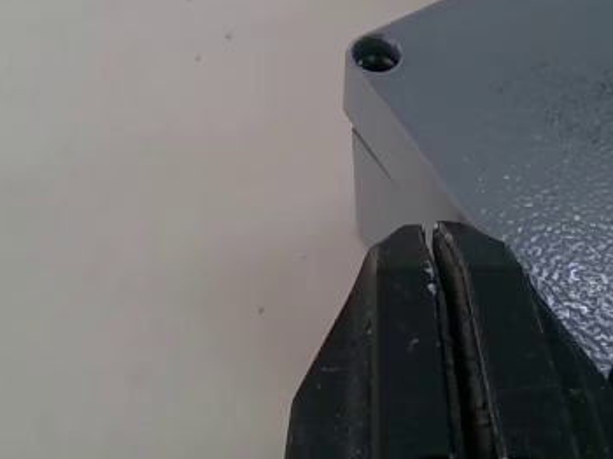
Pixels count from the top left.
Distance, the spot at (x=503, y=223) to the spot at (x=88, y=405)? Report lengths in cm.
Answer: Around 8.8 centimetres, point to point.
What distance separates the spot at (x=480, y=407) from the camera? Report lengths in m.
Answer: Roughly 0.062 metres.
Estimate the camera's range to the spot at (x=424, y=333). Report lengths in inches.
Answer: 2.7 inches.
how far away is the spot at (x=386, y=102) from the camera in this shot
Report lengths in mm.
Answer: Depth: 107 millimetres.
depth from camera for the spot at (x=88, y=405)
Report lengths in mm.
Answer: About 138 millimetres.
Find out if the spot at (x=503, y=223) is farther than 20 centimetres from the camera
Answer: No.
